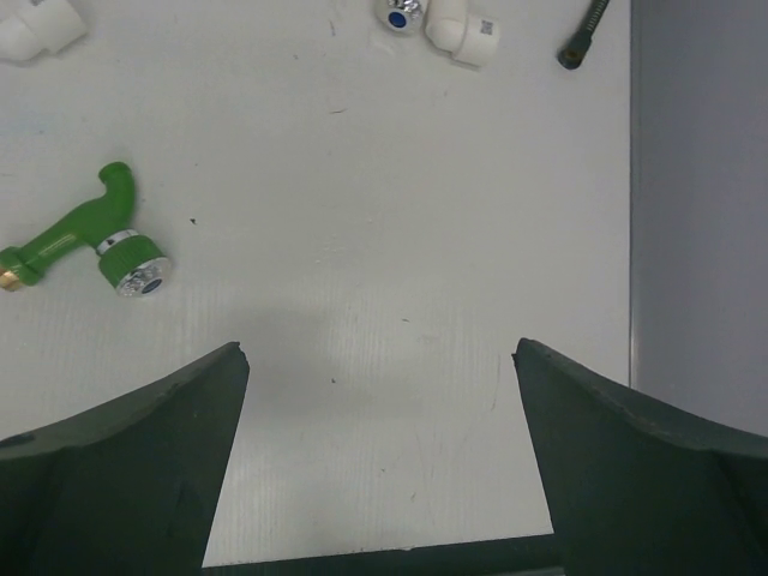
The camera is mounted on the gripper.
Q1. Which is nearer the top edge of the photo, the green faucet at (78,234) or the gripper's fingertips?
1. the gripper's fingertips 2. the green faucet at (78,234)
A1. 2

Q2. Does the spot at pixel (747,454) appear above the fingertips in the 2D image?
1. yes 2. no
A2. 2

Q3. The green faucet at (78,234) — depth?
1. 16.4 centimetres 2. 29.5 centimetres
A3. 2

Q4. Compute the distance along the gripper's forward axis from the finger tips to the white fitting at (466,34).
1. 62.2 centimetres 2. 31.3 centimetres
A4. 2

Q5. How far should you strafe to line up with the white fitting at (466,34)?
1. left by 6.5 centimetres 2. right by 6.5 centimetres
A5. 2

